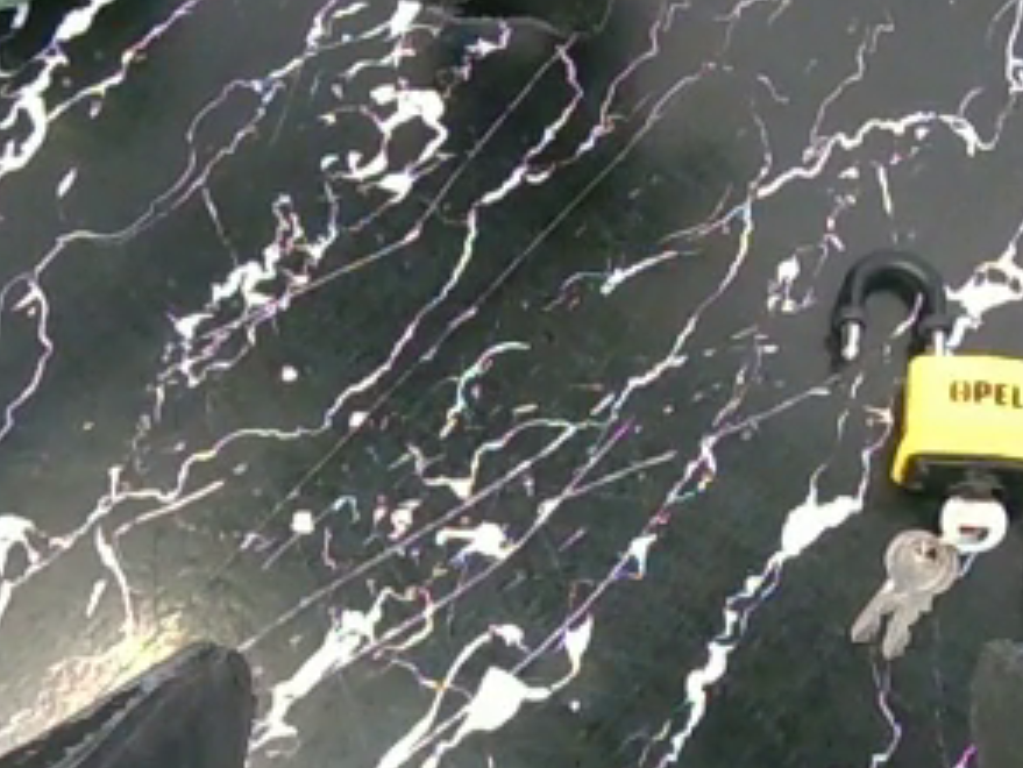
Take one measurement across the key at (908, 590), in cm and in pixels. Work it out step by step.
Actual size ≈ 3.6 cm
Opposite edges: (881, 646), (934, 540)
Size in the image = sqrt((934 - 881)^2 + (646 - 540)^2) = 119 px
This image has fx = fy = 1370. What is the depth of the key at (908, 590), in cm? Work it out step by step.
Depth = focal length * actual size / size in the image = 1370 * 3.6 / 119 = 41.4 cm
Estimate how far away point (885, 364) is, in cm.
43.6
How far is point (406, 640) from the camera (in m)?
0.407
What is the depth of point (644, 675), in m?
0.405
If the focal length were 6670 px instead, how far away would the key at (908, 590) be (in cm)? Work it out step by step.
Depth = focal length * actual size / size in the image = 6670 * 3.6 / 119 = 201.8 cm
